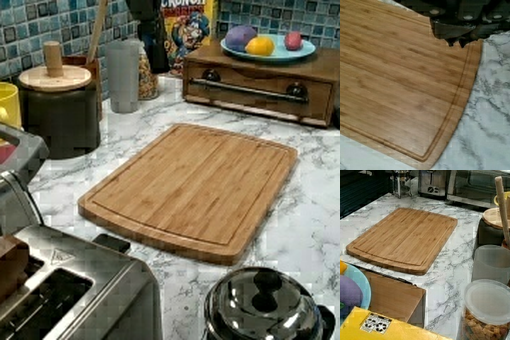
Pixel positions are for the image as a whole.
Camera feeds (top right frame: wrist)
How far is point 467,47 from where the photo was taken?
17.56 inches

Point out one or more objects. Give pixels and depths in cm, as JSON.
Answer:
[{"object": "bamboo cutting board", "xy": [371, 77], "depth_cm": 45.2}]

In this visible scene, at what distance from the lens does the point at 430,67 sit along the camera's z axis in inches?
17.49

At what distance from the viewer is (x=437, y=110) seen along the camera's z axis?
0.424 meters

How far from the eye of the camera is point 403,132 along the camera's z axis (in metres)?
0.421

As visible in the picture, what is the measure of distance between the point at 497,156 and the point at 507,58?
0.195m

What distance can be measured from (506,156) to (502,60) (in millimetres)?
187

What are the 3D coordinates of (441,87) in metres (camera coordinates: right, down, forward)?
(0.033, 0.005, 0.433)

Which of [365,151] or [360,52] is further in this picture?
[360,52]

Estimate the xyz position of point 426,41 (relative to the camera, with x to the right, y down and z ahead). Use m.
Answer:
(0.004, -0.092, 0.458)

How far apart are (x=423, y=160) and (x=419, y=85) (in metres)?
0.143

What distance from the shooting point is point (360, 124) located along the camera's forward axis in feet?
1.417

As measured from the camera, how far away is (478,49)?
1.453 ft

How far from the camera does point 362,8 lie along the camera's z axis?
492mm

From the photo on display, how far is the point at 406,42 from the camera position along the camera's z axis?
463 mm

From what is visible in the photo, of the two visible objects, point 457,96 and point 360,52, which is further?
point 360,52

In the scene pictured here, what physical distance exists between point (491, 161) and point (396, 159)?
0.176 meters

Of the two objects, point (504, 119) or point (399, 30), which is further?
point (399, 30)
